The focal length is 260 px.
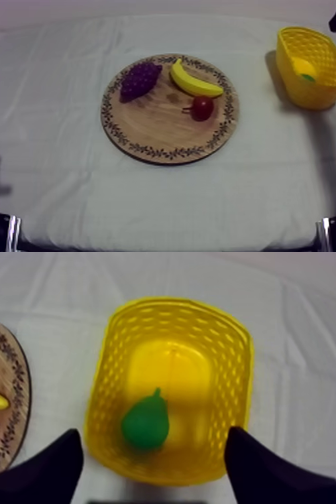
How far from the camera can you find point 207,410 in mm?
373

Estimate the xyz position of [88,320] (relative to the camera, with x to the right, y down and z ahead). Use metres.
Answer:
(-0.127, -0.093, 0.397)

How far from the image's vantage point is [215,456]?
1.026 ft

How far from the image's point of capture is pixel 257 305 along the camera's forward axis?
1.418 ft

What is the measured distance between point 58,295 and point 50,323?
54mm

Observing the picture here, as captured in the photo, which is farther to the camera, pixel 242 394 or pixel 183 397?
pixel 183 397

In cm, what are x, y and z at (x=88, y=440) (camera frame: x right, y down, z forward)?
(-8.2, 6.4, 25.7)

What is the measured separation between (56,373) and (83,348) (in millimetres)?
57

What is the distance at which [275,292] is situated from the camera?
44.3 cm

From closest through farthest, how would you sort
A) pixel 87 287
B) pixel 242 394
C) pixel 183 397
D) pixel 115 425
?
pixel 242 394, pixel 115 425, pixel 183 397, pixel 87 287

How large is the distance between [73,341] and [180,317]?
17.2cm

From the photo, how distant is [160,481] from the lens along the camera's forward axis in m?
0.256

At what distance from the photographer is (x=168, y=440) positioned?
36.1 cm

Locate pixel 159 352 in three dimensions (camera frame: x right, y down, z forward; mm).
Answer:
(-13, -39, 390)

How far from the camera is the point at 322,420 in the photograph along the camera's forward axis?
39.3 centimetres

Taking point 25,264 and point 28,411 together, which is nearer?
point 28,411

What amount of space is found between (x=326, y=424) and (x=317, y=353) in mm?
131

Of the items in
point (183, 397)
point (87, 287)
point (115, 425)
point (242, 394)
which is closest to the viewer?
point (242, 394)

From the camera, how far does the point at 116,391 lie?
1.134 ft

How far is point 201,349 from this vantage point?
0.388 meters

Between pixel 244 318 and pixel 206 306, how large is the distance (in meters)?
0.150

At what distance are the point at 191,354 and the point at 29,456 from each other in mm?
291

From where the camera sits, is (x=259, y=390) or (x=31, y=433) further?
(x=259, y=390)
